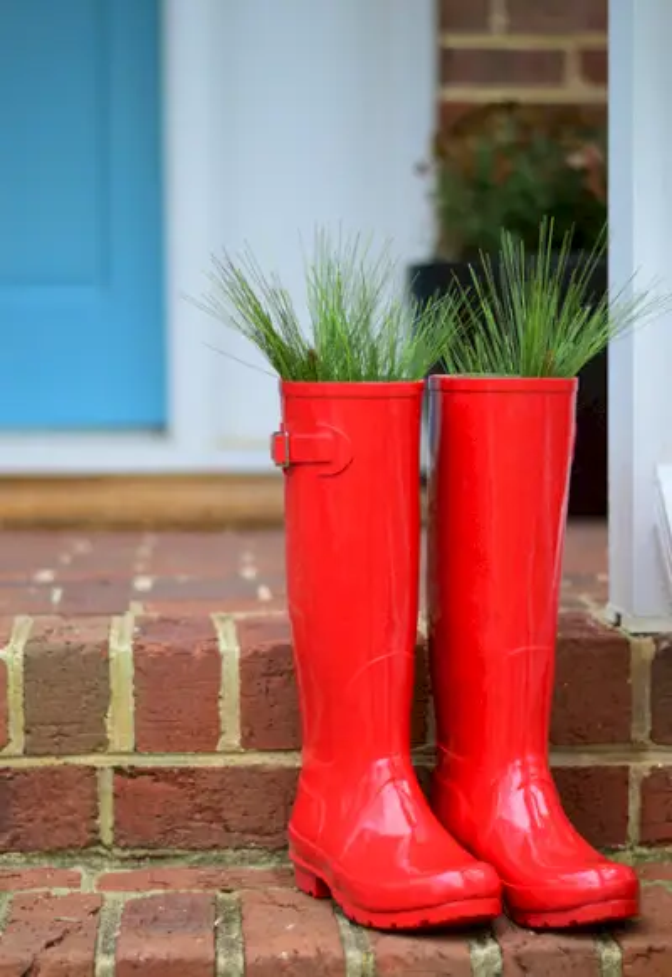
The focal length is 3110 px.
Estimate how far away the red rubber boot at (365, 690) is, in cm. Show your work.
Edges: (320, 382), (406, 931)
Real size ~ 38.7 cm
Size in pixels = sqrt((406 - 320)**2 + (931 - 382)**2) = 556 px
Depth = focal length * real size / size in pixels = 3110 * 38.7 / 556 = 216.5 cm
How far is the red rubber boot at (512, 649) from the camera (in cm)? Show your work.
Edges: (477, 378), (547, 927)
Real size ~ 38.8 cm
Size in pixels = sqrt((547 - 477)**2 + (927 - 378)**2) = 553 px
Depth = focal length * real size / size in pixels = 3110 * 38.8 / 553 = 218.2 cm
